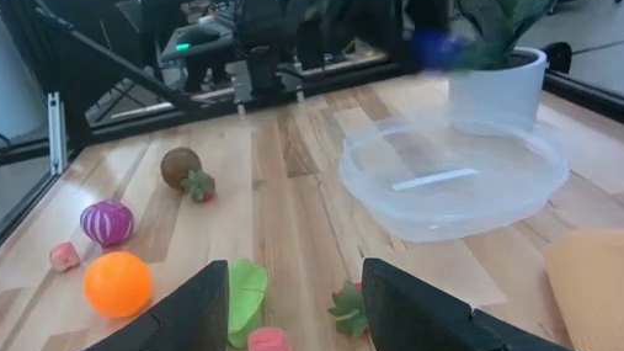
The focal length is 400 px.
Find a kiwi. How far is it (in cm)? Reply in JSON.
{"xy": [181, 161], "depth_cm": 48.9}
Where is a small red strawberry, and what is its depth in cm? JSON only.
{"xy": [198, 184], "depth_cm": 46.0}
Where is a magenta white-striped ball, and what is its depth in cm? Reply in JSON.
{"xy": [107, 217], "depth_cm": 40.9}
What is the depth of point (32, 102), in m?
3.905
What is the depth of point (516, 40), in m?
0.426
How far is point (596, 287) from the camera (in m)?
0.227
